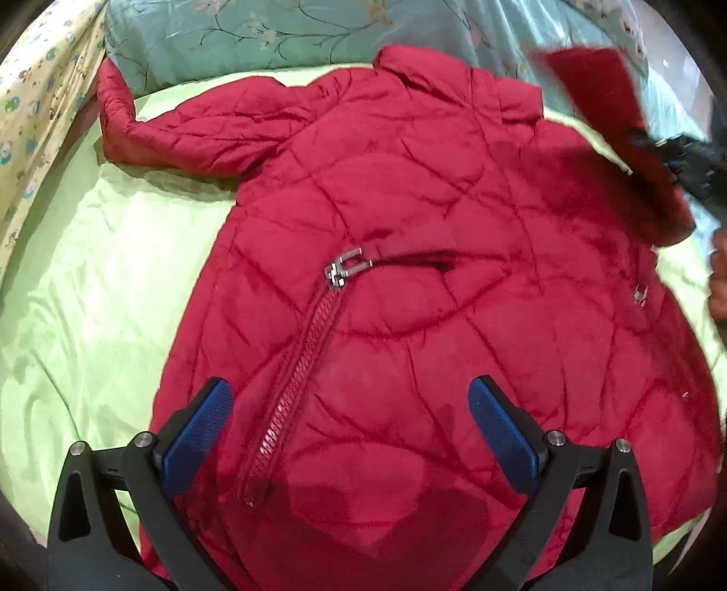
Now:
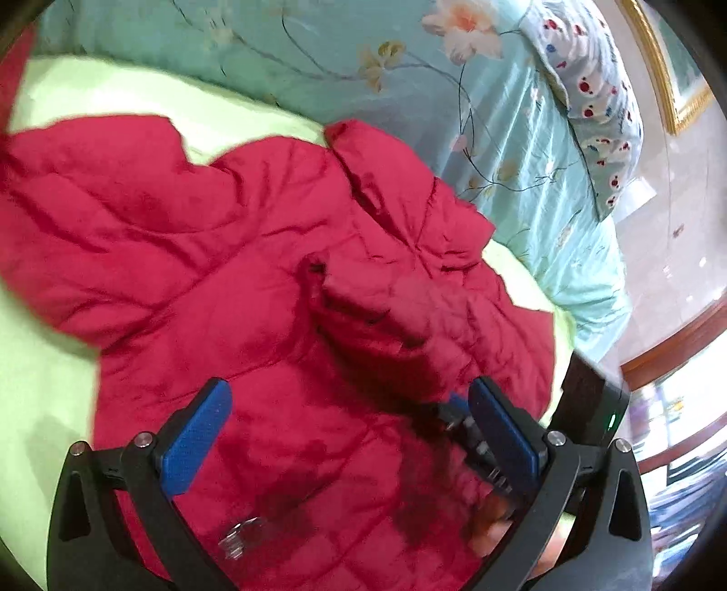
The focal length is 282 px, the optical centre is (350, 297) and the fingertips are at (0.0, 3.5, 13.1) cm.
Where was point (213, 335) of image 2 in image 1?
[321, 143]
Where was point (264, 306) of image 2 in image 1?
[354, 126]
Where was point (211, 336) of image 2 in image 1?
[320, 143]
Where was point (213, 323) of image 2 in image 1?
[319, 138]
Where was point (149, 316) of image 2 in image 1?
[276, 145]
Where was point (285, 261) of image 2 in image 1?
[364, 110]
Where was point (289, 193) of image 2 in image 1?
[355, 85]
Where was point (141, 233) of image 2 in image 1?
[263, 117]
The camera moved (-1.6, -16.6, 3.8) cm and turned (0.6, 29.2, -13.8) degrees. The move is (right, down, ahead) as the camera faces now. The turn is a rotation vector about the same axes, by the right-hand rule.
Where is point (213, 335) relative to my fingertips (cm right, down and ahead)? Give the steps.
Match in image 1: (321, 143)
Lens distortion: too large to triangulate
Estimated depth ~ 14.6 cm
Right of the camera ~ -7.8 cm
Down from the camera ~ 2.2 cm
From the fingertips = (right, down, depth) - fingertips = (-7.8, 2.2, 14.6) - (0.0, 3.5, 13.1) = (-7.8, -1.3, 1.5) cm
Would closing now pinch that exact spot? no
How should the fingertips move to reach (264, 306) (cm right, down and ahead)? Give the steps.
Match in image 1: (354, 126)
Lens distortion: too large to triangulate
Estimated depth ~ 16.7 cm
Right of the camera ~ -5.3 cm
Down from the camera ~ 0.5 cm
From the fingertips = (right, down, depth) - fingertips = (-5.3, 0.5, 16.7) - (0.0, 3.5, 13.1) = (-5.3, -3.0, 3.6) cm
Would closing now pinch that exact spot? no
